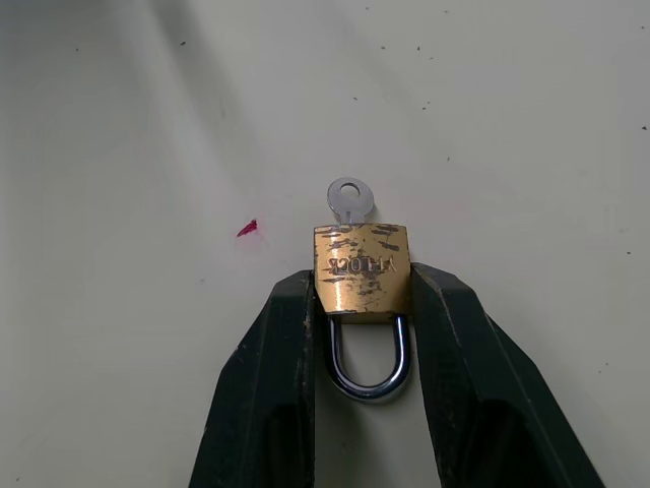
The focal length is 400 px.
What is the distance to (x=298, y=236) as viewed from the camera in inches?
4.36

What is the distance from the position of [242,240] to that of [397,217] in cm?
4.4

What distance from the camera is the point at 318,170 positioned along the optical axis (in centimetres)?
11.9

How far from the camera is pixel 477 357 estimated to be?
0.213 feet

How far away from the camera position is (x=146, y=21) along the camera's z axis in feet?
0.484

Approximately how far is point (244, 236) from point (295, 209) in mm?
16

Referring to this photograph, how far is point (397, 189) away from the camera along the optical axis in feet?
0.381

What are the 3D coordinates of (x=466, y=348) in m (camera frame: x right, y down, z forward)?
(0.024, 0.017, 0.066)

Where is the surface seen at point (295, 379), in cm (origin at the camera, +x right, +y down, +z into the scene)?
(-0.4, 2.2, 6.4)

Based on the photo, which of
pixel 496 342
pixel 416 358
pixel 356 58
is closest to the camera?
pixel 496 342

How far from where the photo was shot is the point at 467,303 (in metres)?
0.074

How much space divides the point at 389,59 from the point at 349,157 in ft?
0.145

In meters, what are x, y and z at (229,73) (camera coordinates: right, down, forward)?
(-0.031, -0.058, 0.136)

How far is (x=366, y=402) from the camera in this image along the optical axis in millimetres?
92

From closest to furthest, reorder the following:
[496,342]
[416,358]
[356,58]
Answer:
[496,342], [416,358], [356,58]

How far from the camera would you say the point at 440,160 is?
0.120 meters

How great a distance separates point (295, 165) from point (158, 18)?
8.5cm

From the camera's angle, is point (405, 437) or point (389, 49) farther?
point (389, 49)

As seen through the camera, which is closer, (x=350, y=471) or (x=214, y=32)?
(x=350, y=471)

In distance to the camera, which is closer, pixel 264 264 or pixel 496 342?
pixel 496 342

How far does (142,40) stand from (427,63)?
0.335ft

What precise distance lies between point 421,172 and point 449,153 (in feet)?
0.038

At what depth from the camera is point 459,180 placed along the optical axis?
0.117 metres
